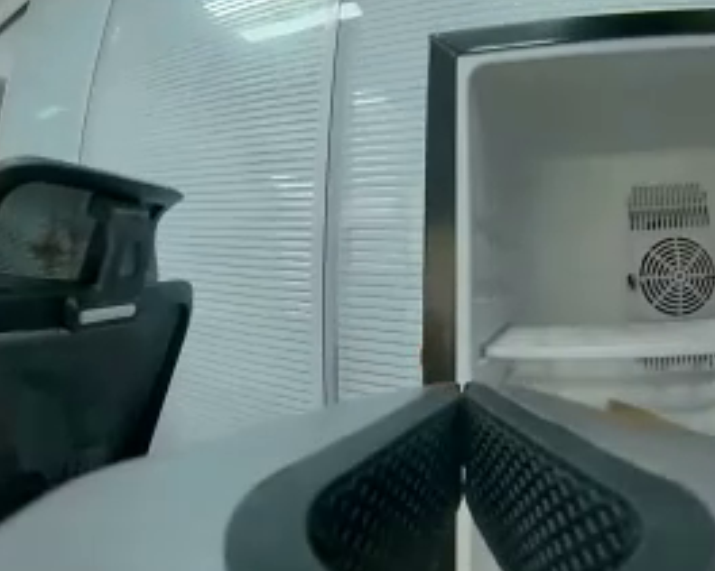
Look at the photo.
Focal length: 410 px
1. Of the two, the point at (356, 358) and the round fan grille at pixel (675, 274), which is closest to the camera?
round fan grille at pixel (675, 274)
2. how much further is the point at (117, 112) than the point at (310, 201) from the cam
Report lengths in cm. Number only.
34.2
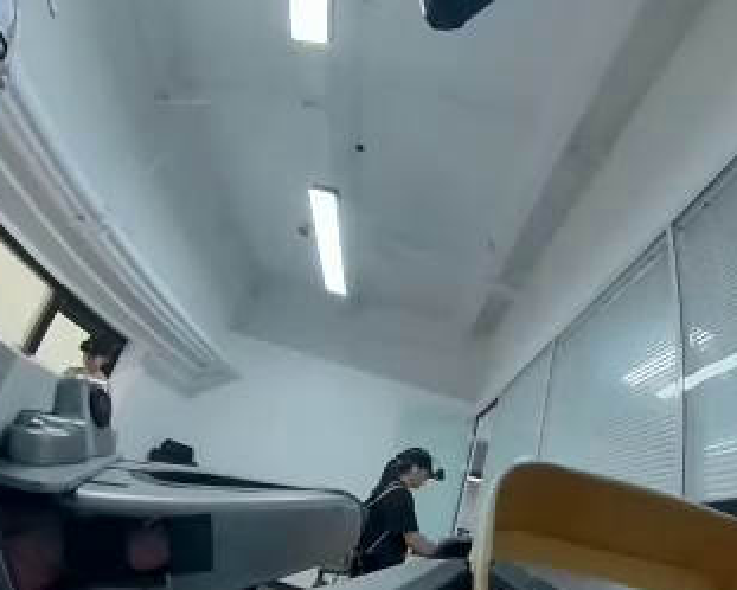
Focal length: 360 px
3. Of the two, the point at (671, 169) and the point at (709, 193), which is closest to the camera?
point at (709, 193)
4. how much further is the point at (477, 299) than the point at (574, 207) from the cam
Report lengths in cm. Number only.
115.2
